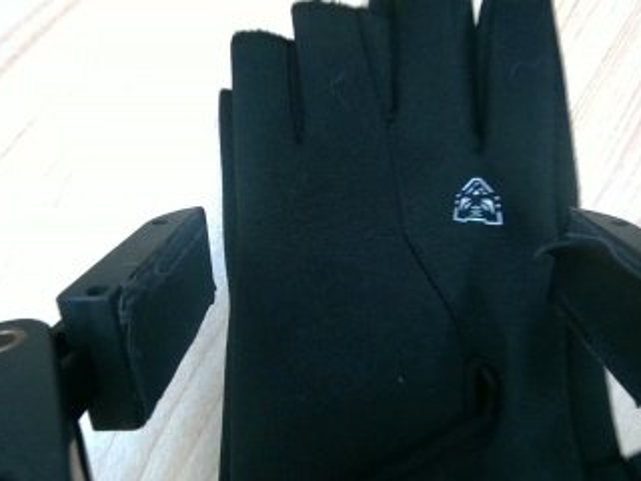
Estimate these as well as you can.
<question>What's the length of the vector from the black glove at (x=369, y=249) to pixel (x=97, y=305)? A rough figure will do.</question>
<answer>8 centimeters.</answer>
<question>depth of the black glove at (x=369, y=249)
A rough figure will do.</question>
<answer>13 centimeters.</answer>
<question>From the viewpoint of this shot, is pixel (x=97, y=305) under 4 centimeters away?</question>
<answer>No.</answer>
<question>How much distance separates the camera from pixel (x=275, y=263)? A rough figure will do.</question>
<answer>13 centimeters.</answer>
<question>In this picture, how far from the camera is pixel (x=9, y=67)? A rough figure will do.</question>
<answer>16 centimeters.</answer>
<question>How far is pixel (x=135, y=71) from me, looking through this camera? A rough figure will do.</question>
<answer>16 centimeters.</answer>
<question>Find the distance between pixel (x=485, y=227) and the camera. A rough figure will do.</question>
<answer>13 centimeters.</answer>
